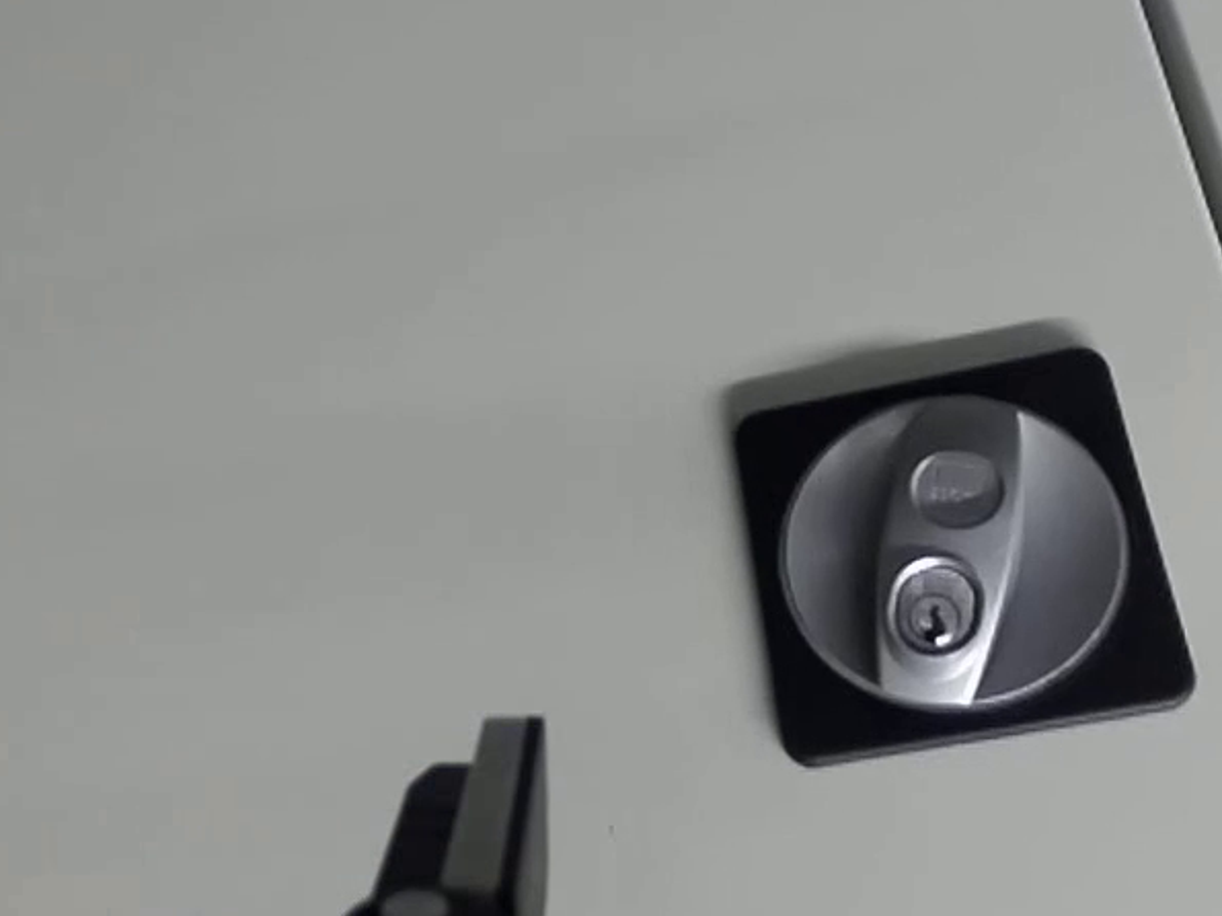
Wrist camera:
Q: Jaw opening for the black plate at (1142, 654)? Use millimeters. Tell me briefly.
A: 88 millimetres
